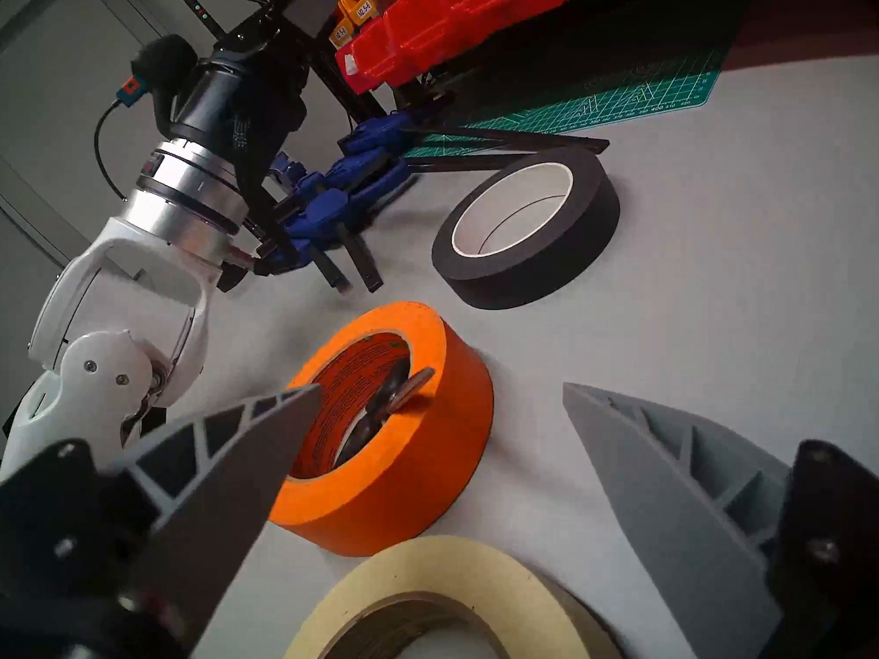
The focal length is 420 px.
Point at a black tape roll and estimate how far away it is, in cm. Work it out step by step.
Position in the image: (501, 265)
Edge pixels: (447, 282), (608, 179)
Span in the image = sqrt((608 - 447)**2 + (282 - 179)**2) = 191 px
Physical span ~ 9.8 cm
Depth = focal length * physical span / span in the image = 420 * 9.8 / 191 = 21.5 cm
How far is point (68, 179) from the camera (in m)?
1.74
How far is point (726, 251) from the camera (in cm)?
16.4
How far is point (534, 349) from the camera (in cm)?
19.2
